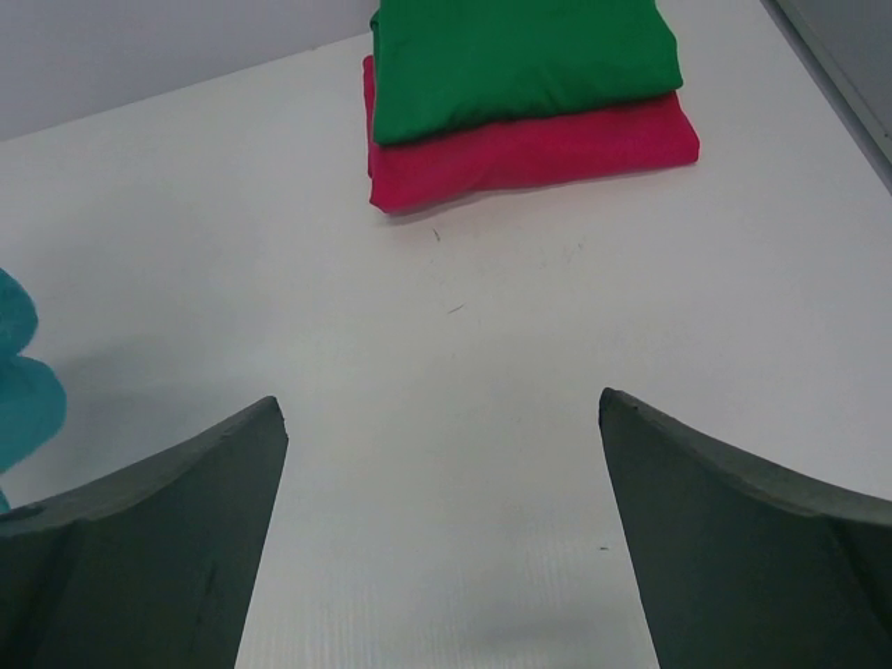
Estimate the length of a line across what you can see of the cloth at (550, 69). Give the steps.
Real size ≈ 22.4 cm
Endpoints: (378, 72), (679, 68)
Size in pixels = √((679 - 378)² + (72 - 68)²) = 301 px
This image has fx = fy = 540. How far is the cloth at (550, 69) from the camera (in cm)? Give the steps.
Distance = focal length × real size / size in pixels = 540 × 22.4 / 301 = 40.2 cm
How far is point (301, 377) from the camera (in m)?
0.372
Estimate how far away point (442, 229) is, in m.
0.407
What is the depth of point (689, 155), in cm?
37.6
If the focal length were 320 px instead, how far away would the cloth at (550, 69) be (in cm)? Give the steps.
Distance = focal length × real size / size in pixels = 320 × 22.4 / 301 = 23.8 cm
